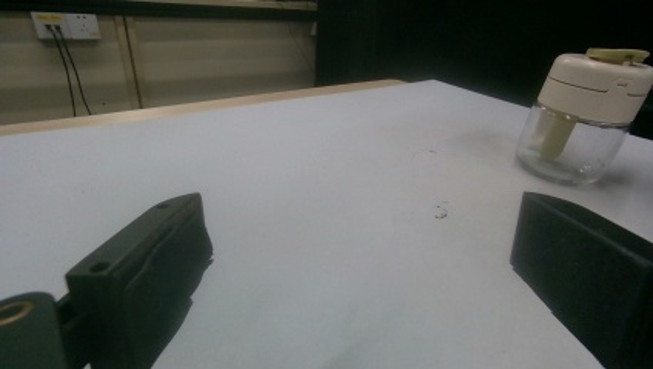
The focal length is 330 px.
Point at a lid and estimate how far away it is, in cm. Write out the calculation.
Position in the image: (599, 80)
Edge pixels: (595, 49), (595, 120)
Span in the image = 120 − 49 = 71 px
Actual span ≈ 6.5 cm
Distance = focal length × actual span ÷ span in the image = 330 × 6.5 ÷ 71 = 30.2 cm
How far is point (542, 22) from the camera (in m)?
0.652
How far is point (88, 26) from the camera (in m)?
1.139
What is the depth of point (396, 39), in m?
1.034
